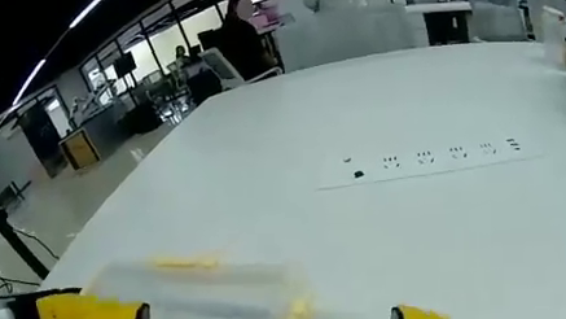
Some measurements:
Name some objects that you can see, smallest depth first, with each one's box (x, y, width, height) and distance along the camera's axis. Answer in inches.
1. white power strip: [319, 137, 220, 52], 12.2 in
2. office chair: [201, 48, 81, 41], 77.2 in
3. computer monitor: [114, 52, 22, 26], 144.4 in

